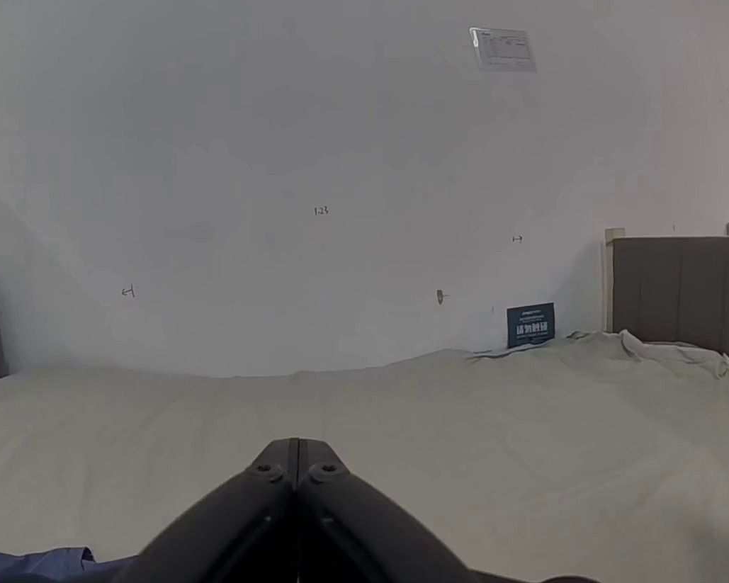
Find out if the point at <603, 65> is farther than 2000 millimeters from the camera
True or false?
false
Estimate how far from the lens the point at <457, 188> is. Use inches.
around 47.2 inches
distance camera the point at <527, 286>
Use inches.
around 49.4 inches
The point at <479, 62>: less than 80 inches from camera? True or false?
true
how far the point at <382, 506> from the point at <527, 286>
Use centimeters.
around 129.1 centimeters
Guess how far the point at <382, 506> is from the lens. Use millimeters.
around 78 millimeters
